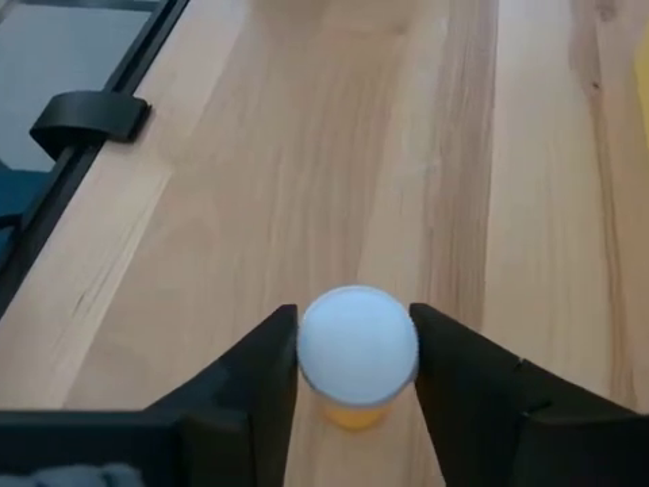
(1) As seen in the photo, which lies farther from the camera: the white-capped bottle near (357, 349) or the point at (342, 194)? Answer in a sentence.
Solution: As for the white-capped bottle near (357, 349) and the point at (342, 194), the farther away is the point at (342, 194).
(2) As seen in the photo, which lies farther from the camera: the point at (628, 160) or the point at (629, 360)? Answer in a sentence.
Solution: As for the point at (628, 160) and the point at (629, 360), the farther away is the point at (628, 160).
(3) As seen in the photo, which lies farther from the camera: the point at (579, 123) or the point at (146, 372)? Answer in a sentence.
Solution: As for the point at (579, 123) and the point at (146, 372), the farther away is the point at (579, 123).
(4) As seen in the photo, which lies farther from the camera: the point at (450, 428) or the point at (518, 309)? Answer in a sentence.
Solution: As for the point at (450, 428) and the point at (518, 309), the farther away is the point at (518, 309).
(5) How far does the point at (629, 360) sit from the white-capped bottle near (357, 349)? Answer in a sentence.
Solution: distance from the white-capped bottle near (357, 349) to the point at (629, 360) is roughly 10.9 cm
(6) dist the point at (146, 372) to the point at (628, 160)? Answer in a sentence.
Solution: The point at (628, 160) lies at a distance from the point at (146, 372) of about 20.8 cm.
